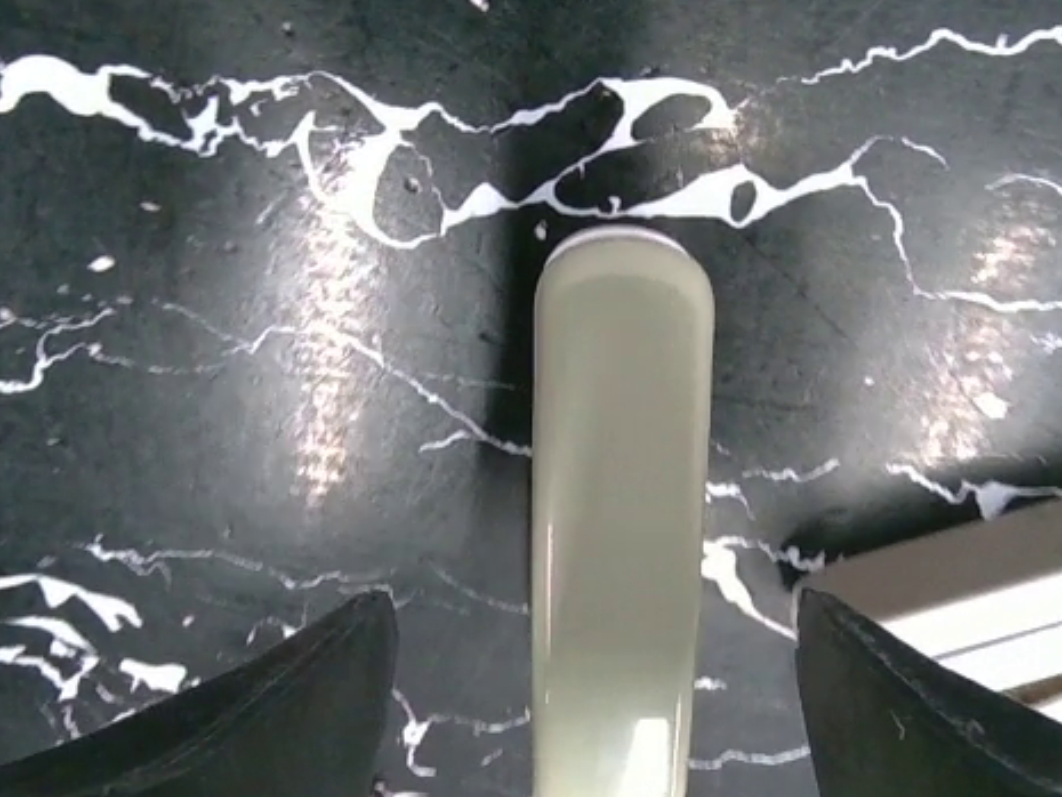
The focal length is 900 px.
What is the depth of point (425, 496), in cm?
18.8
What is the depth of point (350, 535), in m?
0.192
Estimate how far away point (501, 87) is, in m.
0.157
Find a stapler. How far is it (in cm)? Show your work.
Location: (620, 530)
Edges: (531, 533), (703, 537)
Size in pixels = sqrt((703 - 531)^2 + (537 - 533)^2) = 172 px
Actual size: about 2.7 cm
Depth = focal length * actual size / size in pixels = 900 * 2.7 / 172 = 14.1 cm
